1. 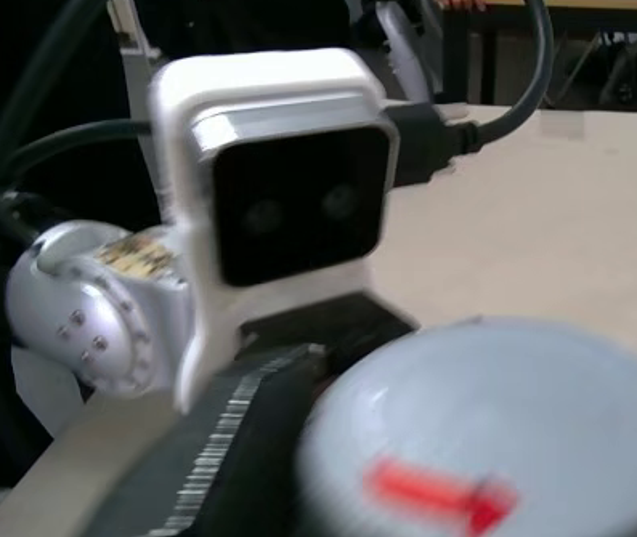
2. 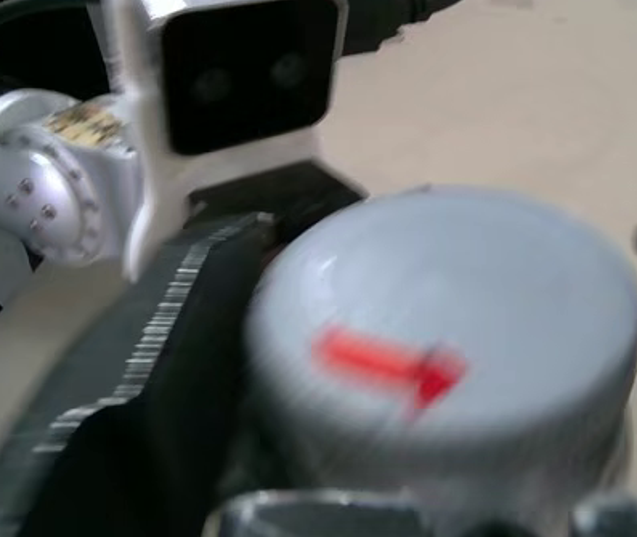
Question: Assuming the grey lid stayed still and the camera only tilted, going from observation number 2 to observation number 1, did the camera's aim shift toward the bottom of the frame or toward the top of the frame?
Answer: Toward the top of the frame.

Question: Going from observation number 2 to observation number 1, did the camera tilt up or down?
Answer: Up.

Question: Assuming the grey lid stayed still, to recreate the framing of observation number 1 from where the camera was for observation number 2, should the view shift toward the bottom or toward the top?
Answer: Toward the top.

